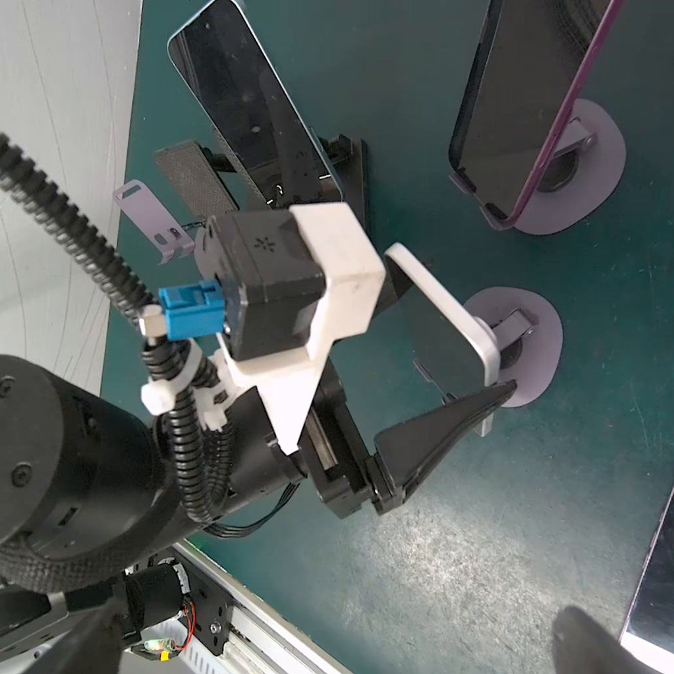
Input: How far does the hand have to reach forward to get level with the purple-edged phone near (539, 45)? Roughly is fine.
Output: 21 centimetres.
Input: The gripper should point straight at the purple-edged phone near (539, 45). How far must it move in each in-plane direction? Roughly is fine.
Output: Right 10 centimetres; up 13 centimetres.
